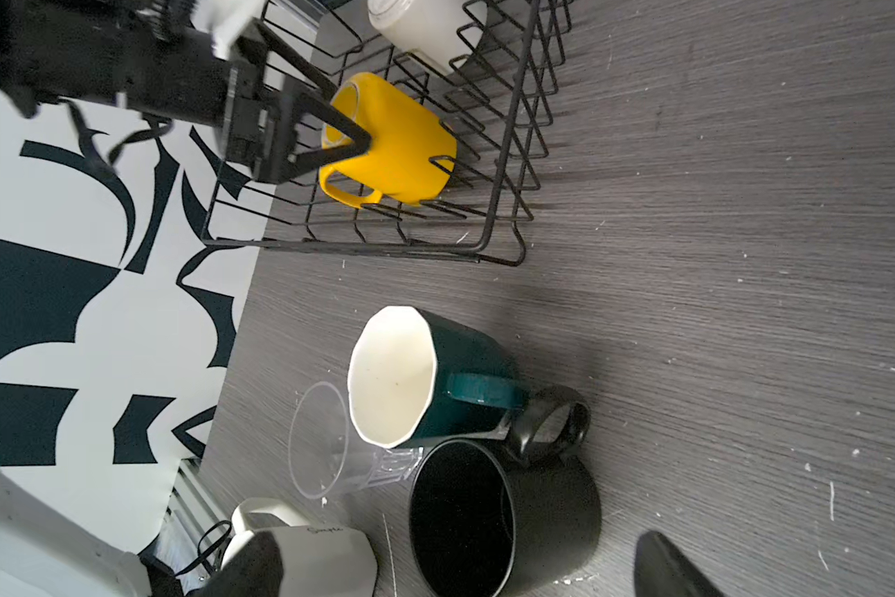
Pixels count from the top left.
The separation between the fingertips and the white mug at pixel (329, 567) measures 336 mm.
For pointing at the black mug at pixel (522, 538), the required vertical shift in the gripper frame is down.
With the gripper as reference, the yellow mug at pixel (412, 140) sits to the left.
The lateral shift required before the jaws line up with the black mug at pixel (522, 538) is 28 mm to the right.
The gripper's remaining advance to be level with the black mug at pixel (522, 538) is 96 mm.
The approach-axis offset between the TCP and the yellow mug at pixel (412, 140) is 335 mm.
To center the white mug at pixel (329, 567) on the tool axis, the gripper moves 109 mm to the left and 265 mm down.
